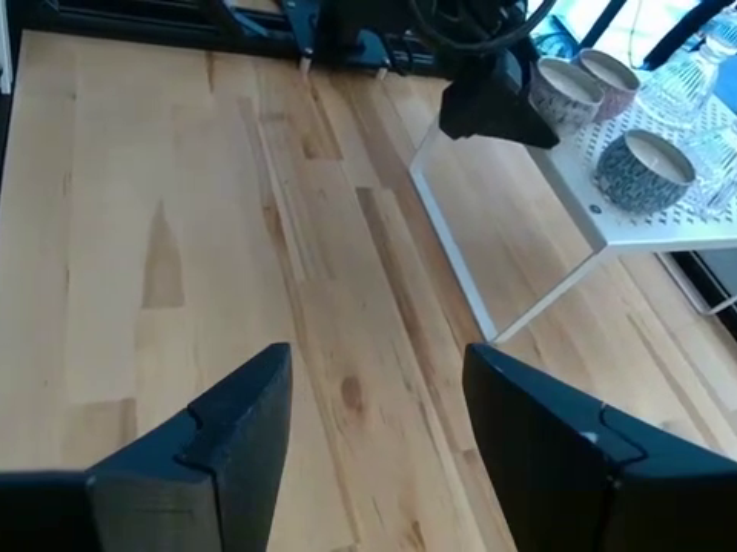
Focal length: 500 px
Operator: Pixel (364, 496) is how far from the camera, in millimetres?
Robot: 344
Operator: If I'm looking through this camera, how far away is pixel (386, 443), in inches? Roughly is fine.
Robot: 15
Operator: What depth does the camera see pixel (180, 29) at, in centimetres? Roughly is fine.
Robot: 56
